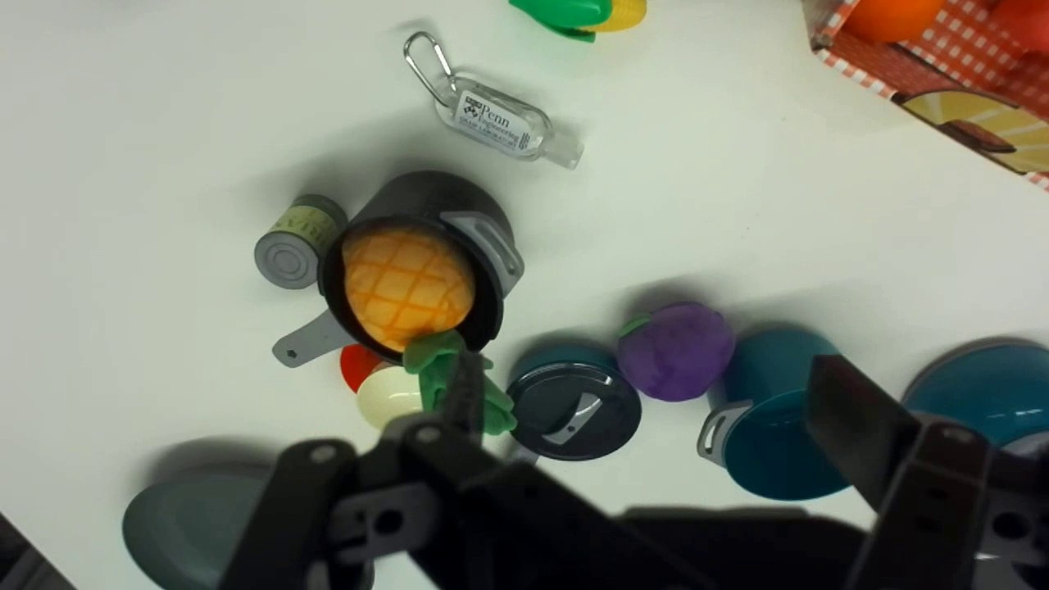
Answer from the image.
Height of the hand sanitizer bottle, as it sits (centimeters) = 2.0
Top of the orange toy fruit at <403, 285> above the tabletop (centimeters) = 10.4
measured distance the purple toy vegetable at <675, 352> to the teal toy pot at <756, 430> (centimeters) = 14.0
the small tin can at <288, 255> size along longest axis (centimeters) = 7.1
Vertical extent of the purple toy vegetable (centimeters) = 6.3
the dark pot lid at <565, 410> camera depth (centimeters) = 48.1
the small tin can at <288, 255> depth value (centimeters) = 38.8
